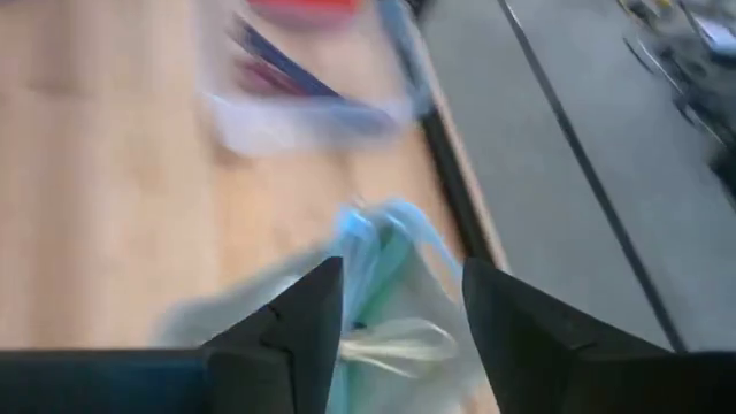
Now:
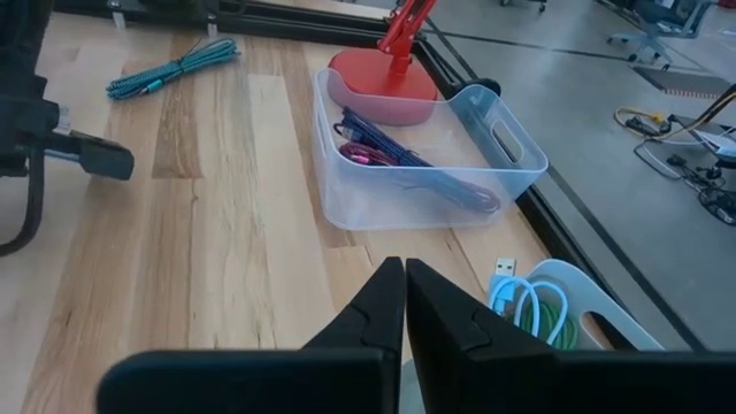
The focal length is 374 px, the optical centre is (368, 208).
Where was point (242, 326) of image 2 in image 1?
[128, 241]
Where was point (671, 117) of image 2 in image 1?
[676, 1]
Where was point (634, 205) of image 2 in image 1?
[607, 100]
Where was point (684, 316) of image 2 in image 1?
[620, 210]
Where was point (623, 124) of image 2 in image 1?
[625, 7]
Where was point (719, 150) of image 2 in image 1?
[713, 42]
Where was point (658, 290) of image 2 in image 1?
[605, 186]
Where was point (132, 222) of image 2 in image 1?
[16, 141]
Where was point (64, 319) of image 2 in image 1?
out of view
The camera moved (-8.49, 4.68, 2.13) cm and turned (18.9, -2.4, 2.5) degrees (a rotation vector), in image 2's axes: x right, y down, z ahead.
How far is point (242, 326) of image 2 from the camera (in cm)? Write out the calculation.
In image 1: (128, 241)
Lens distortion: small
With the camera's turn undone = (128, 241) rotated by (-18.9, 2.4, -2.5) degrees = (133, 383)
Shift in x = 133 - 242 = -109 px
Pixels from centre = 133 - 368 = -235 px
Depth = (focal length · move right - pixels from centre · move ahead) / shift = (374 · (-8.49) - (-235) · 2.13) / (-109) = (-3175.26 - (-500.55)) / (-109) = -2674.71 / (-109) = 24.5 cm
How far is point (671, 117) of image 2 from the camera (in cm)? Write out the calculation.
In image 1: (676, 1)
Lens distortion: small
With the camera's turn undone = (676, 1) rotated by (-18.9, 2.4, -2.5) degrees = (658, 126)
Shift in x = 658 - 671 = -13 px
Pixels from centre = 658 - 368 = 290 px
Depth = (focal length · move right - pixels from centre · move ahead) / shift = (374 · (-8.49) - 290 · 2.13) / (-13) = (-3175.26 - 617.7) / (-13) = -3792.96 / (-13) = 291.8 cm
